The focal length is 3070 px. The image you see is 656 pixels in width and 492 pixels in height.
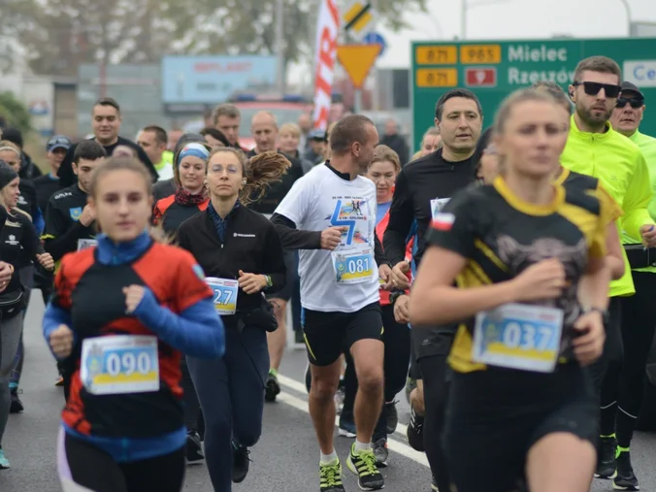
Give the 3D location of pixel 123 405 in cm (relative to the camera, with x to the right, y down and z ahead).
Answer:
(-67, 52, 1011)

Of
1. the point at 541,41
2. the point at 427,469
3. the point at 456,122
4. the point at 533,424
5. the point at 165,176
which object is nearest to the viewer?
the point at 533,424

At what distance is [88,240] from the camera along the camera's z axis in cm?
2136

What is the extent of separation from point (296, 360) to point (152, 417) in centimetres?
1952

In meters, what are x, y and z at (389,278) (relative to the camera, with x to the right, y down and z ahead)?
(0.32, 0.16, 15.73)

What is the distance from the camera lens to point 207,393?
15.3 m

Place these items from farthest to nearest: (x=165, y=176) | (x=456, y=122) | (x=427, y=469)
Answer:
1. (x=165, y=176)
2. (x=427, y=469)
3. (x=456, y=122)

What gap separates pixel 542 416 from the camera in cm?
945

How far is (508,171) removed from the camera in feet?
31.6

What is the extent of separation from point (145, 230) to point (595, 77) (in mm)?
5619

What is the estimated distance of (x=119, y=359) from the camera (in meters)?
10.1

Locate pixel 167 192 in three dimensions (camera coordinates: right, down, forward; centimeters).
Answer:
(-120, -40, 2304)

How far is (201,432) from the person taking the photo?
1986 centimetres

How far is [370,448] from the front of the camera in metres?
17.6

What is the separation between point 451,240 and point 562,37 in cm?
3553

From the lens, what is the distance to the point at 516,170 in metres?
9.56

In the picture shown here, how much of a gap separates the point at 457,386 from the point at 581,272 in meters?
0.54

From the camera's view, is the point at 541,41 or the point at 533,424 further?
the point at 541,41

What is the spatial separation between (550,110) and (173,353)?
1.68 meters

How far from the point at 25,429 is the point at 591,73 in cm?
763

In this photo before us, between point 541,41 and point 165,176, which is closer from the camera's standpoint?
point 165,176

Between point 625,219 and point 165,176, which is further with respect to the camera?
point 165,176

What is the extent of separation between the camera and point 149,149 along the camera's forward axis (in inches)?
1125
